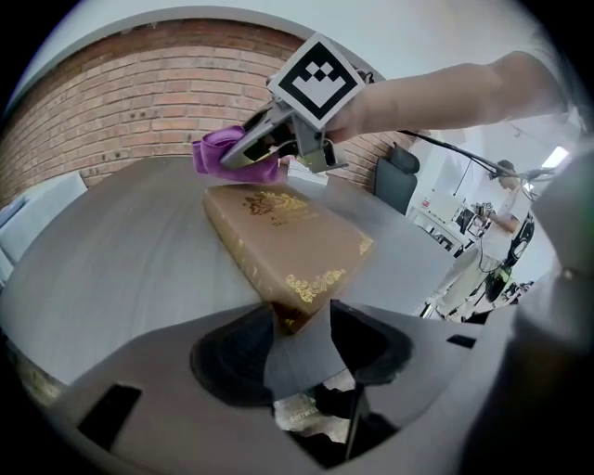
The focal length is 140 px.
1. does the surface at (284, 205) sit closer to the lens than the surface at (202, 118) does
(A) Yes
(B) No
(A)
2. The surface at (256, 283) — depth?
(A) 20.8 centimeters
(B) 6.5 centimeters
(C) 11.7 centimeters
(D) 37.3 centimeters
(C)
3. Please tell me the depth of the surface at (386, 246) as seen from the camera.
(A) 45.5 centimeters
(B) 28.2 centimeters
(B)
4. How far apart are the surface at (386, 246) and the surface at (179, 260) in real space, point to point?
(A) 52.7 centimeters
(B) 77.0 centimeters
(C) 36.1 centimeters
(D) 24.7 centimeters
(C)
